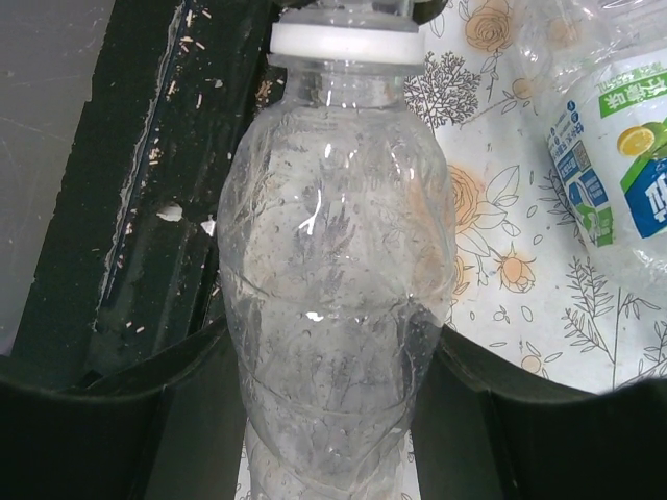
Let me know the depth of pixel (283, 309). It's roughly 82 mm from the lens.
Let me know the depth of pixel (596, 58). It's roughly 218 mm from the lens.
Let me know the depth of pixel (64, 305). It's roughly 261 mm from the lens.
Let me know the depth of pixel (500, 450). It's roughly 59 mm from the lens.
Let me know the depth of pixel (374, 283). It's roughly 78 mm from the lens.
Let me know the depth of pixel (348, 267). It's roughly 78 mm from the lens.
